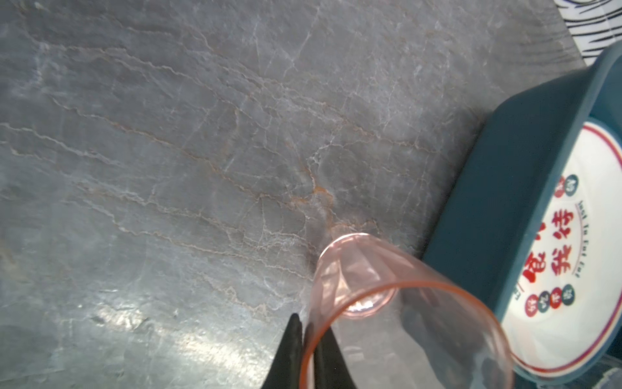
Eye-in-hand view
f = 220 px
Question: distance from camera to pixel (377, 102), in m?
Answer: 0.161 m

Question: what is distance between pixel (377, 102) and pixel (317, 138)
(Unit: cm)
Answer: 5.4 cm

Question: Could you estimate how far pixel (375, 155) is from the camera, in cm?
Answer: 16.3 cm

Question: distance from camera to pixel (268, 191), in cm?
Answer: 14.0 cm

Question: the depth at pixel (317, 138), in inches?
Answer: 5.8 in

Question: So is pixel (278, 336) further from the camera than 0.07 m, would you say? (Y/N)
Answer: Y

